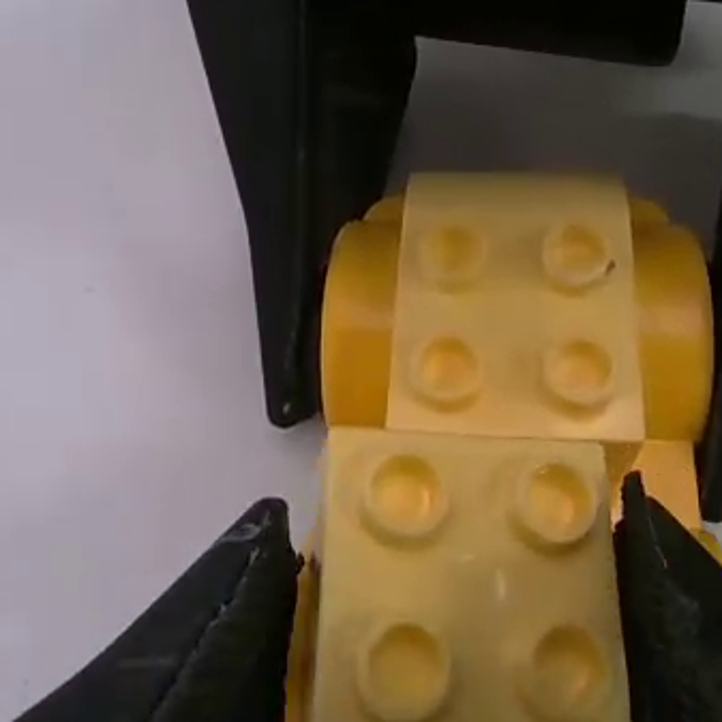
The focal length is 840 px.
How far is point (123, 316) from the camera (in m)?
0.157
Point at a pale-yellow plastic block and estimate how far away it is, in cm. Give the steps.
Position in the image: (470, 598)
Opposite edges: (320, 587), (615, 587)
Apparent span = 615 - 320 = 295 px
Real span ≈ 3.1 cm
Distance from the camera = focal length * real span / apparent span = 840 * 3.1 / 295 = 8.8 cm
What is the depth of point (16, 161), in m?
0.177
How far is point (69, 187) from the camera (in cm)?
17.3
